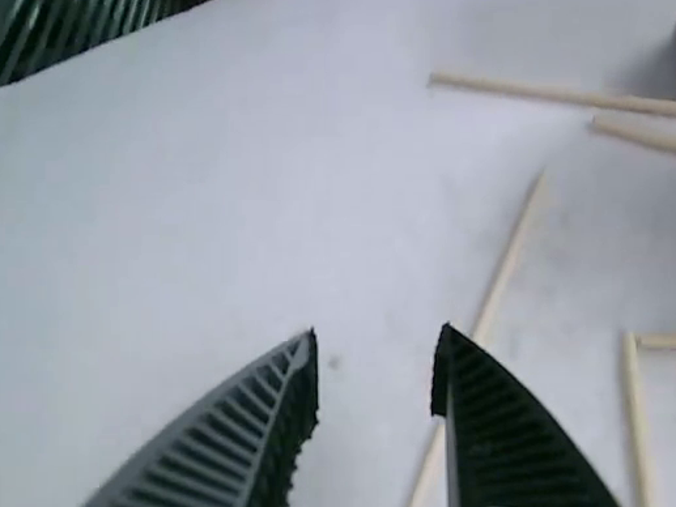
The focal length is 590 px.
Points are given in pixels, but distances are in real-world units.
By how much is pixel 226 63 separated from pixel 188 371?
223 millimetres

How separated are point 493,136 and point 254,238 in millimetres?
133

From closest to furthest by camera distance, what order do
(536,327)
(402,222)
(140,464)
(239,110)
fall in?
(140,464)
(536,327)
(402,222)
(239,110)

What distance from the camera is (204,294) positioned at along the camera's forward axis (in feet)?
1.012

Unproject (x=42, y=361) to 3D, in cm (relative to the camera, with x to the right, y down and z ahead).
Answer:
(-16.3, 5.9, 33.3)

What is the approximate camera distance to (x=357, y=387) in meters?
0.249

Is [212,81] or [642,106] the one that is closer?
[642,106]

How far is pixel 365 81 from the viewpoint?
34.0cm

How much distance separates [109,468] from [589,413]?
0.696 feet

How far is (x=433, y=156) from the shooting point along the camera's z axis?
0.292 meters

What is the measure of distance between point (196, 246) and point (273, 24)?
6.98 inches

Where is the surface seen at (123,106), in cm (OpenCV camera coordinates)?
(-15.6, -10.7, 43.2)

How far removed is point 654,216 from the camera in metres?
0.232

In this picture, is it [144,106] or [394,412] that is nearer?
[394,412]

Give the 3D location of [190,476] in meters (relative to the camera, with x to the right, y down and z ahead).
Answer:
(-0.022, 0.033, 0.088)

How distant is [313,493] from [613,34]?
25.2cm

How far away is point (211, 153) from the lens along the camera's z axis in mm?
365

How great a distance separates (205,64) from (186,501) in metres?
0.381

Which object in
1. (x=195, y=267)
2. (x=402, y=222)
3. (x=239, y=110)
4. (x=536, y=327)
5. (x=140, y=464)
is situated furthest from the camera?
(x=239, y=110)

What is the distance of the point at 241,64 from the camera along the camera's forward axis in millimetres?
400

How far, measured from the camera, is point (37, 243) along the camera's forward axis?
38.9cm

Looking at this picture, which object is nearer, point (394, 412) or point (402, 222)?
point (394, 412)

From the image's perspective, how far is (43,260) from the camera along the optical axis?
0.377 meters
